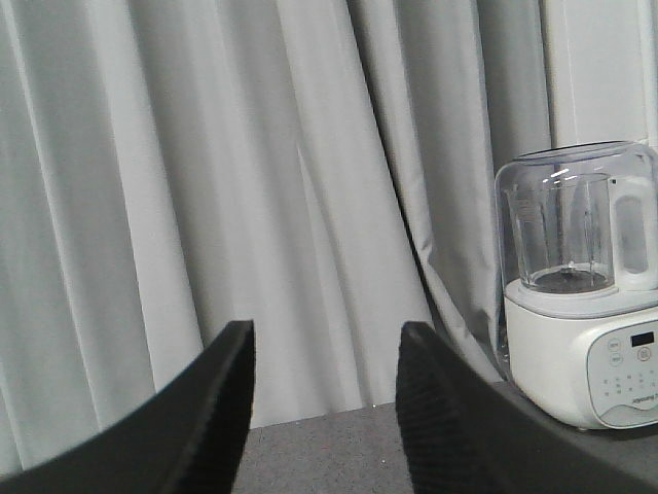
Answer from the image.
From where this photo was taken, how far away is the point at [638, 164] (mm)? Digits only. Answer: 645
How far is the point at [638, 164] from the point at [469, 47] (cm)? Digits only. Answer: 27.9
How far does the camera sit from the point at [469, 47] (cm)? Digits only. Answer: 75.3
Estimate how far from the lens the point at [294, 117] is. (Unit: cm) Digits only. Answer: 77.5
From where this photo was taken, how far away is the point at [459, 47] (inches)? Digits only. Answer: 29.8
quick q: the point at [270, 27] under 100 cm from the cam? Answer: yes
